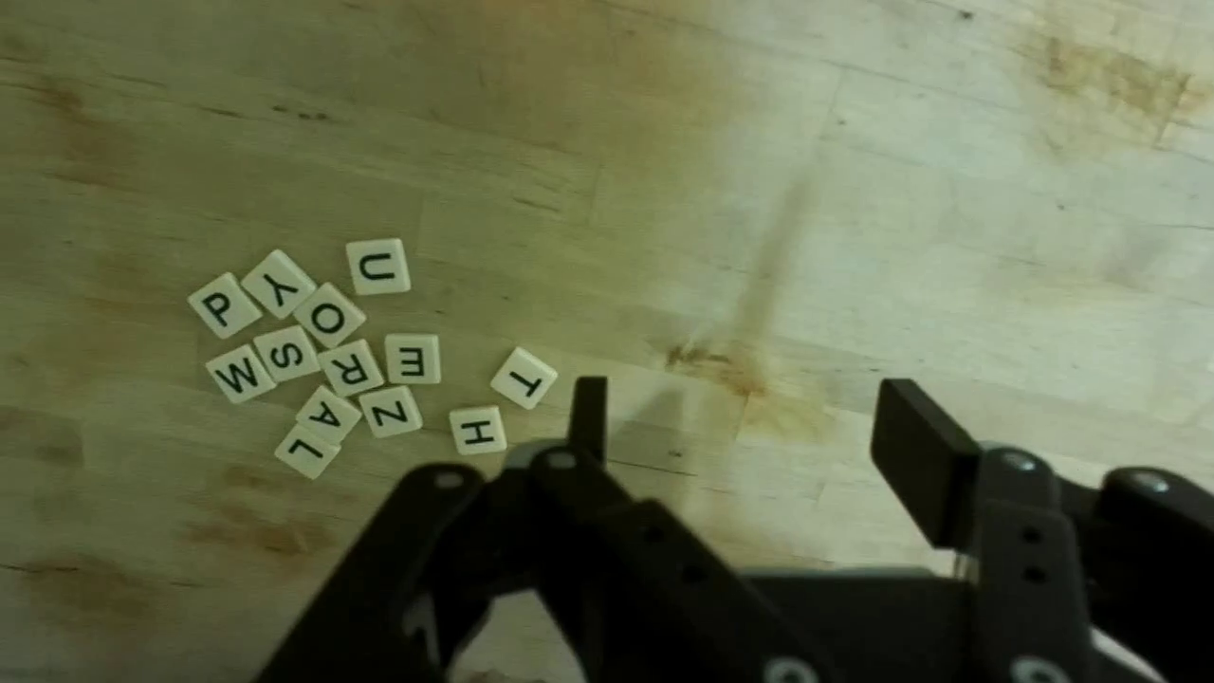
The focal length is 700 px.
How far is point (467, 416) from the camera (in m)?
0.263
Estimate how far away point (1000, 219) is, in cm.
24.0
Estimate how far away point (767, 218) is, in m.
0.239
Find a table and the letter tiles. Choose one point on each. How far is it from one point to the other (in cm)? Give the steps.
Table: at (855, 284), depth ~ 24.9 cm
Letter tiles: at (351, 367), depth ~ 25.3 cm
Gap in the image plane ~ 18.4 cm
Depth gap = 25.3 - 24.9 = 0.4 cm
Total distance = sqrt(gap in the image plane**2 + depth gap**2) = sqrt(18.4**2 + 0.4**2) = 18.4 cm
